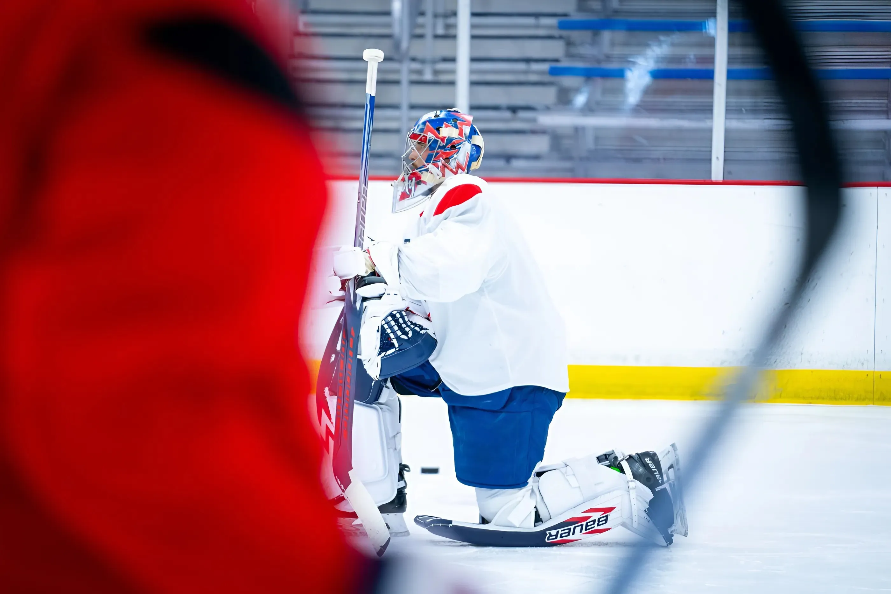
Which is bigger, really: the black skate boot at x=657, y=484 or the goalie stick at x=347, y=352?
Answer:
goalie stick
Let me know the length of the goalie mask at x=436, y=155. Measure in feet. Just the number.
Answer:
1.2
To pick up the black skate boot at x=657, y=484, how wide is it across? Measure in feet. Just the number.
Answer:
0.3
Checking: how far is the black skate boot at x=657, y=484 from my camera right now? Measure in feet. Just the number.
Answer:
13.6
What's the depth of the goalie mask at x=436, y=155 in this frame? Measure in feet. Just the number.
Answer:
13.8
